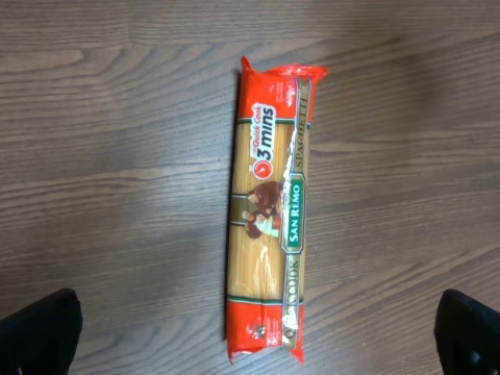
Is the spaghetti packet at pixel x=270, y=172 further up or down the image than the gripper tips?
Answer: up
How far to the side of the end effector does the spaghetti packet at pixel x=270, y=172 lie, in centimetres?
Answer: right 1.8
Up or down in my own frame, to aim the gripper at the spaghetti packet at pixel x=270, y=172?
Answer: down
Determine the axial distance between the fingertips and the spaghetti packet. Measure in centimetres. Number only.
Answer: 23.9
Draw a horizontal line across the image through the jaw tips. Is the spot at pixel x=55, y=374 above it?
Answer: no
